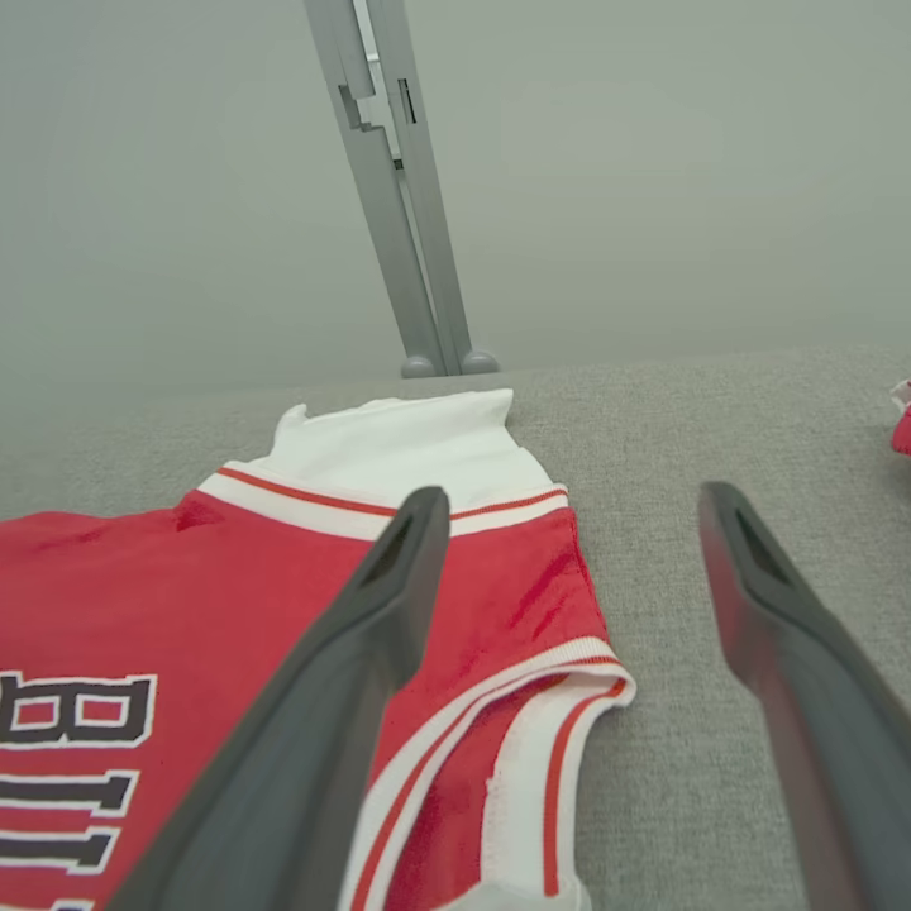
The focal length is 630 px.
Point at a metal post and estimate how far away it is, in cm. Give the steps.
Pixel: (389, 195)
Edge pixels: (359, 196), (437, 176)
Size in pixels = √((437 − 359)² + (196 − 176)²) = 81 px
Actual size ≈ 7.8 cm
Depth = focal length × actual size / size in pixels = 630 × 7.8 / 81 = 60.7 cm
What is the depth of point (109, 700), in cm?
19.8
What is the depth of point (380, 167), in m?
0.577
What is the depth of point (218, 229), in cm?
61.8
